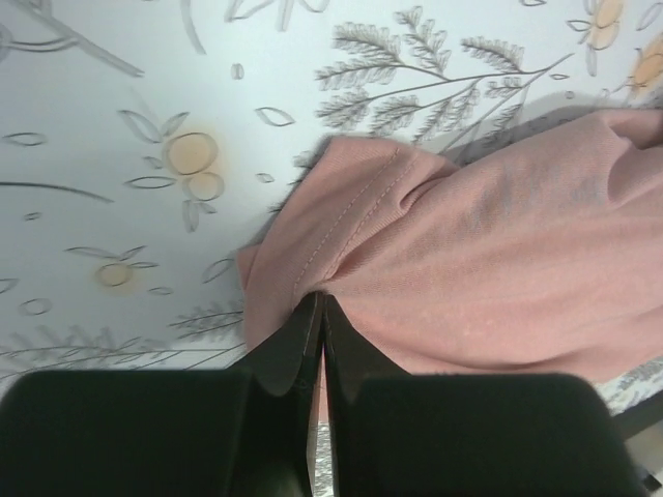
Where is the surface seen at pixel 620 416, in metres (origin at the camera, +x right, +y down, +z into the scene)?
(0.322, 0.179, 0.436)

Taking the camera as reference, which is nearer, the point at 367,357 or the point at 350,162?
the point at 367,357

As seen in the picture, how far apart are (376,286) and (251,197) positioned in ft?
0.204

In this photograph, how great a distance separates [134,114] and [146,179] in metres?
0.017

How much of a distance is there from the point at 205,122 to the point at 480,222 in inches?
4.18

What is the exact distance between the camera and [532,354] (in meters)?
0.226

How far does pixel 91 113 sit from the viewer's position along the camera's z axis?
0.299 feet

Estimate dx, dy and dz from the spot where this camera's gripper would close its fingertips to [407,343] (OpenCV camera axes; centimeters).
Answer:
(4.0, 2.3, 3.5)

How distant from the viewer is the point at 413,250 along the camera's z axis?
15.1cm

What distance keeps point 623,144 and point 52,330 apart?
8.35 inches

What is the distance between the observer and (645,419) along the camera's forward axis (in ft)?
1.643

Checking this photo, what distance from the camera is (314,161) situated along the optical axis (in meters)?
0.120

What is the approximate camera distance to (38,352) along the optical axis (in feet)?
0.396

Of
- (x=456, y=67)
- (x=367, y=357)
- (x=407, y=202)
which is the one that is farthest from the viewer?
(x=407, y=202)

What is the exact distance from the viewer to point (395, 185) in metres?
0.132

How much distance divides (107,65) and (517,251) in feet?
0.528

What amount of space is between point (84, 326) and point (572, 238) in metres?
0.196

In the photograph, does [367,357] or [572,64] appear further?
[572,64]

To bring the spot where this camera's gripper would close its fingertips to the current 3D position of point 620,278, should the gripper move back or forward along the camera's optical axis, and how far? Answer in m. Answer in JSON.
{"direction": "forward", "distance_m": 0.068}

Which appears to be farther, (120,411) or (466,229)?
(466,229)

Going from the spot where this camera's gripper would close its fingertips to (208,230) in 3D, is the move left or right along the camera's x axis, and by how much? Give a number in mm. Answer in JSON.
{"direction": "left", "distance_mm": 32}

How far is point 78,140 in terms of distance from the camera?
9.3 centimetres

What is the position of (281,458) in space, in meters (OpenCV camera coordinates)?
(-0.006, 0.028, 0.055)

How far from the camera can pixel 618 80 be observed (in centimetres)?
14.9

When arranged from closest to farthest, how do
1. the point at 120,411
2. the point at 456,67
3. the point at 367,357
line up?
the point at 120,411
the point at 367,357
the point at 456,67

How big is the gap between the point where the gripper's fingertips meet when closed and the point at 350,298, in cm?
1.3

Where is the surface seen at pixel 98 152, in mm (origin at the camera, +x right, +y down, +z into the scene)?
(-54, -24, 96)
